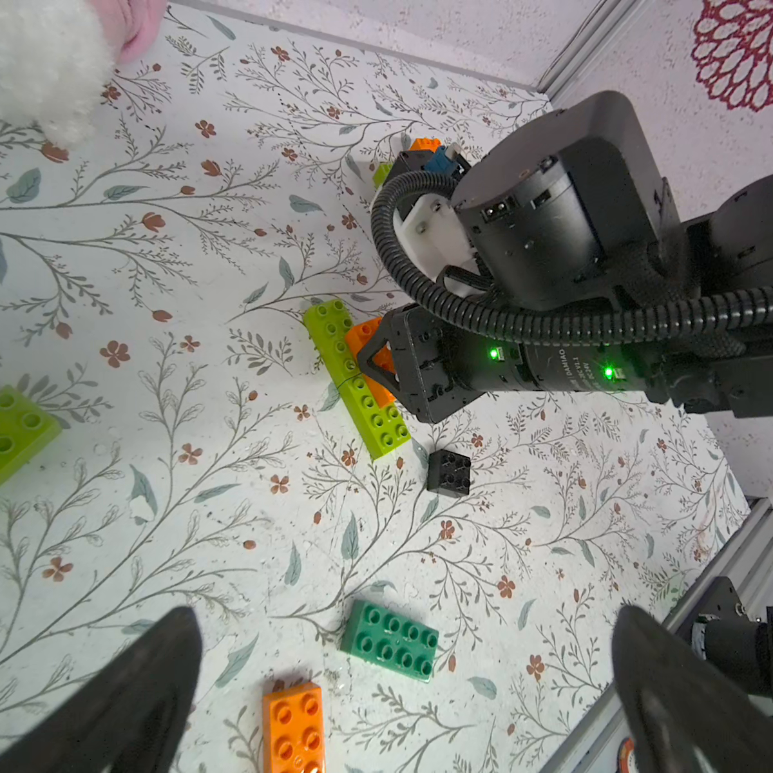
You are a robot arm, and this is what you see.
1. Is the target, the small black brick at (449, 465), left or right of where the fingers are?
Right for the small black brick at (449, 465).
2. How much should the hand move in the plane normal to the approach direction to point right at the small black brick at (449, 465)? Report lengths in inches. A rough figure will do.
Shift 1 in to the right and 5 in down.
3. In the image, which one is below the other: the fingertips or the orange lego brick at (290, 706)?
In the image, the orange lego brick at (290, 706) is below the fingertips.
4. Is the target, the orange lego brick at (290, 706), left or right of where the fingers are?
Left for the orange lego brick at (290, 706).
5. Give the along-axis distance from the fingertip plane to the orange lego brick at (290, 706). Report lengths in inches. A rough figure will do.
Roughly 3 in.
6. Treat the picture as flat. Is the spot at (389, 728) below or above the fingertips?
In the picture, the spot at (389, 728) is below the fingertips.
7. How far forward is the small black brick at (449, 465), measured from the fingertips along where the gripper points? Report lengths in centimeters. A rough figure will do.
Estimated 24 cm.
